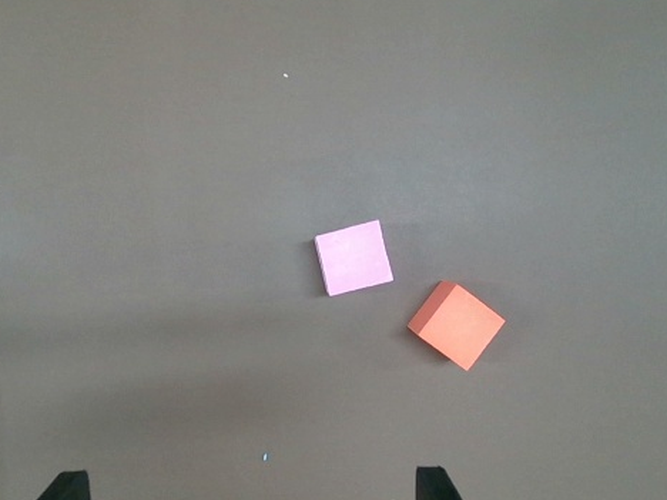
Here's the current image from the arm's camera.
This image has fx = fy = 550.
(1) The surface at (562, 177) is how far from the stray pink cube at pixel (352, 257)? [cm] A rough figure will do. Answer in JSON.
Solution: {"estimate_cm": 25}
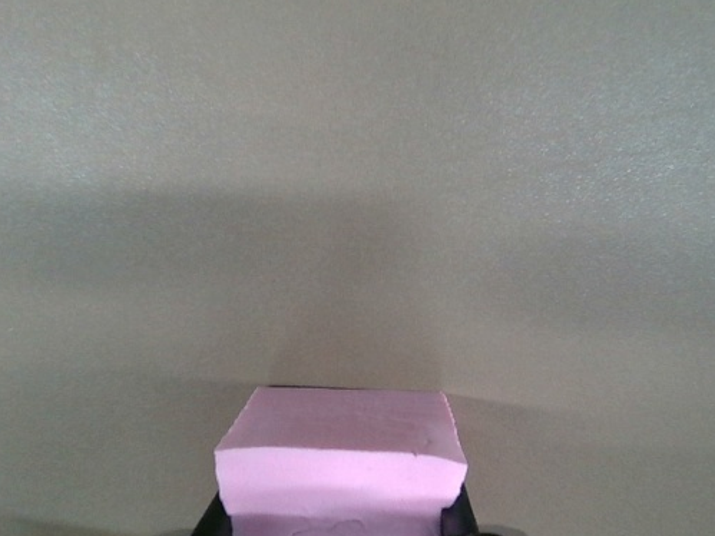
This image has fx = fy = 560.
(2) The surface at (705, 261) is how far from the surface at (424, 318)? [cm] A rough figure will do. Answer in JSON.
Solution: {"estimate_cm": 9}
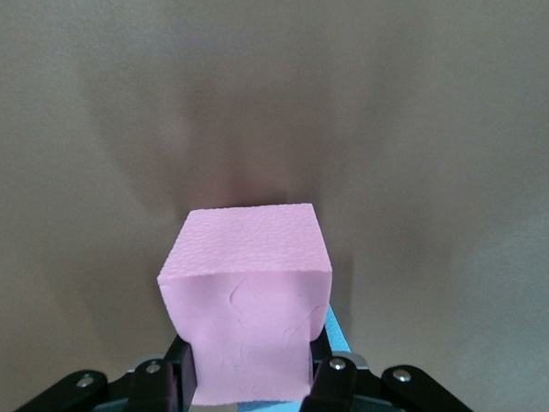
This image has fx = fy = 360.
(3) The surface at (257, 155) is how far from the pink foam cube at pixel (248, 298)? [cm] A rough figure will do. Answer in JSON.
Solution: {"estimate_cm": 7}
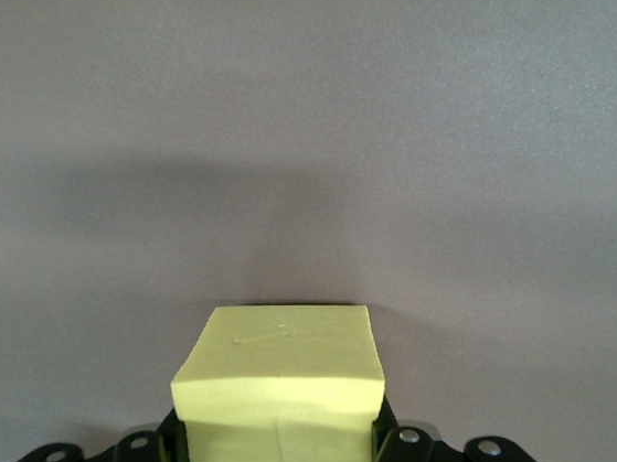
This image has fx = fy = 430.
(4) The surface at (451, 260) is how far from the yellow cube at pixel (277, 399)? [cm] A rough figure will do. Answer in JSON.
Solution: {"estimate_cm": 10}
